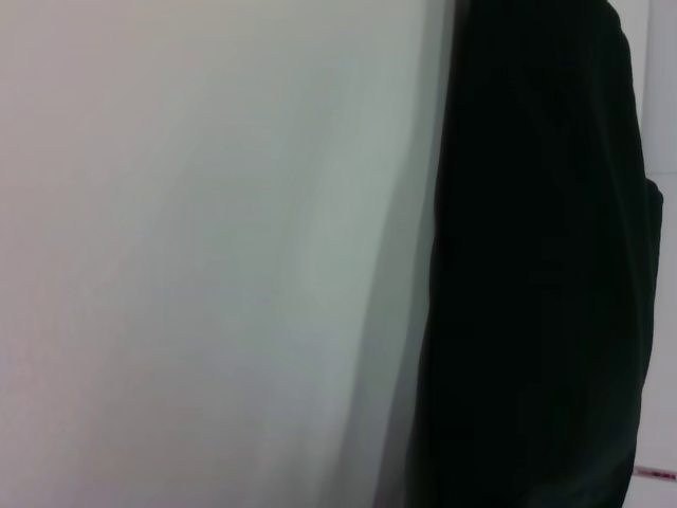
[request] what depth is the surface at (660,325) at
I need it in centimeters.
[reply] Approx. 78.3 centimeters.
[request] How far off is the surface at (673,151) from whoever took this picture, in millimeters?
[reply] Approx. 850 millimeters.
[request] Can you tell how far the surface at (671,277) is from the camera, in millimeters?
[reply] Approx. 797 millimeters.
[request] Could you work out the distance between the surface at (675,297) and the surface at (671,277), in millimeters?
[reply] Approx. 26 millimeters.
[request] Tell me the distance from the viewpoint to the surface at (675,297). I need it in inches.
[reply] Approx. 31.0 inches.
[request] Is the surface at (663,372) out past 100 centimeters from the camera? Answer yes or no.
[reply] No.
